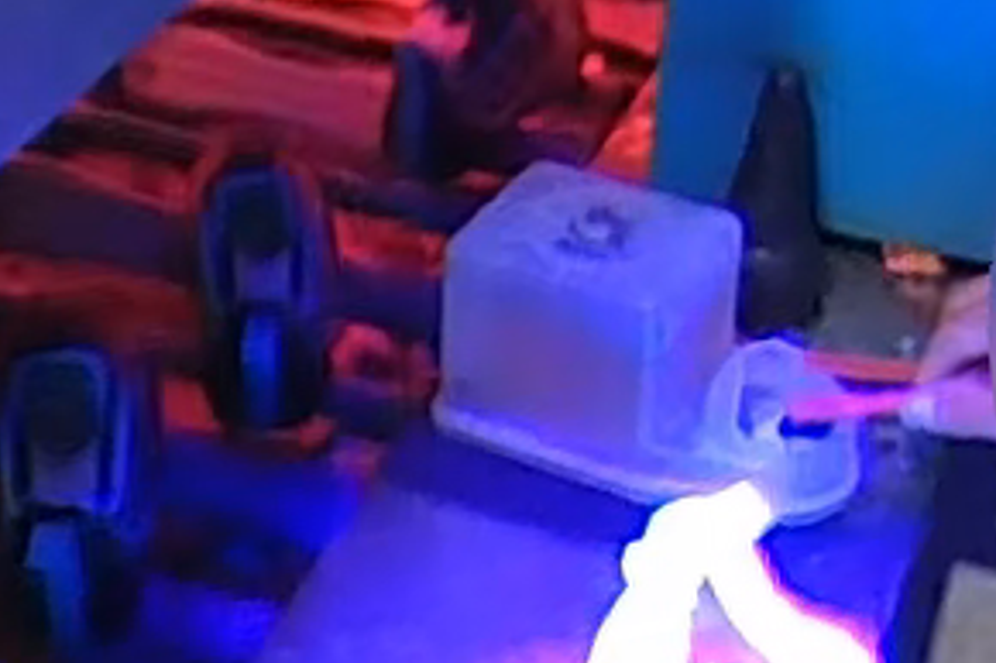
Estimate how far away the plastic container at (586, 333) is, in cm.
97.9
